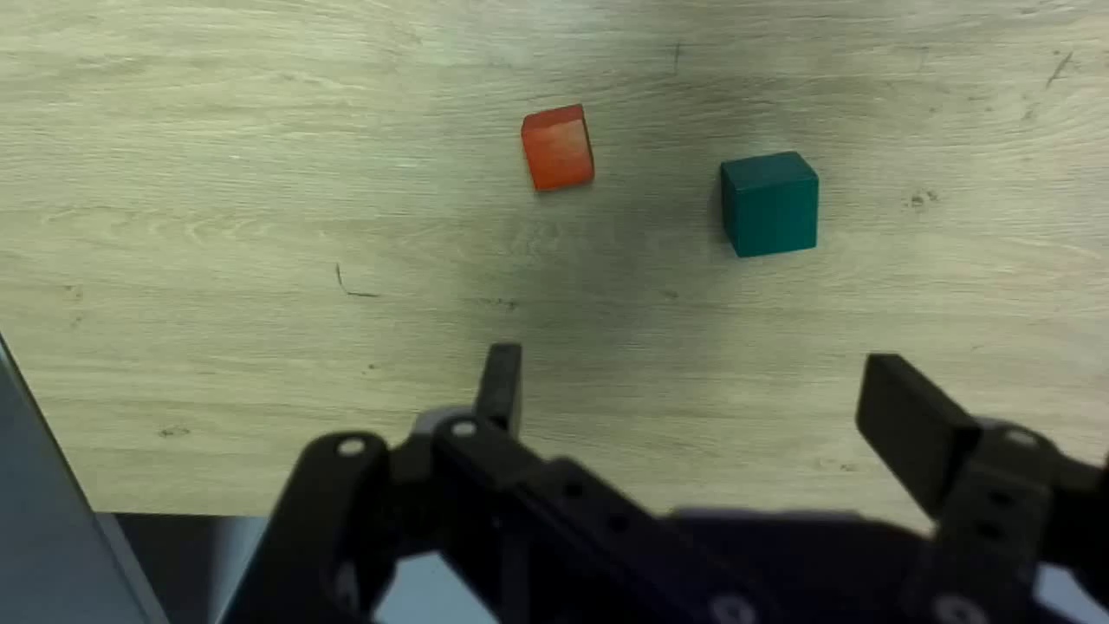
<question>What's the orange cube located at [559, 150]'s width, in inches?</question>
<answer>It measures about 1.6 inches.</answer>
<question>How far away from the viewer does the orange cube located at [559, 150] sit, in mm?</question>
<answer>About 403 millimetres from the camera.</answer>
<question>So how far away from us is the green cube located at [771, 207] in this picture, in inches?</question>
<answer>Roughly 15.3 inches from the viewpoint.</answer>
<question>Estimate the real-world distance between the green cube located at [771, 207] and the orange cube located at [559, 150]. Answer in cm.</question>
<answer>~13.6 centimetres</answer>
